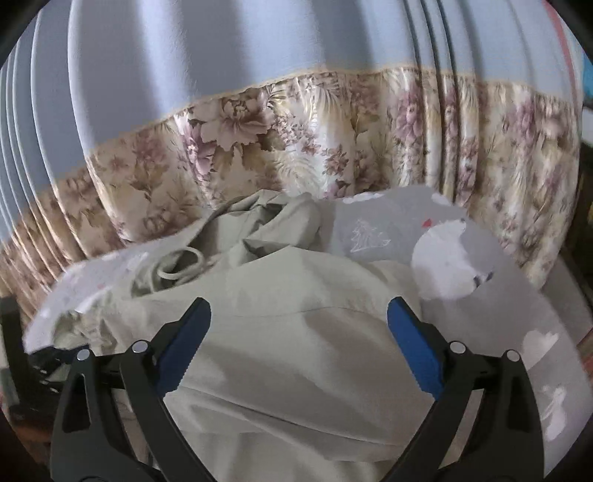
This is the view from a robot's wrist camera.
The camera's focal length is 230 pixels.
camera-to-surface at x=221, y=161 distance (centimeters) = 43.8
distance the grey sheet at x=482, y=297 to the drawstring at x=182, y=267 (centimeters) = 36.3
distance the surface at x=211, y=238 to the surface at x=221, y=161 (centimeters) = 19.5
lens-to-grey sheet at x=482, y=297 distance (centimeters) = 18.0
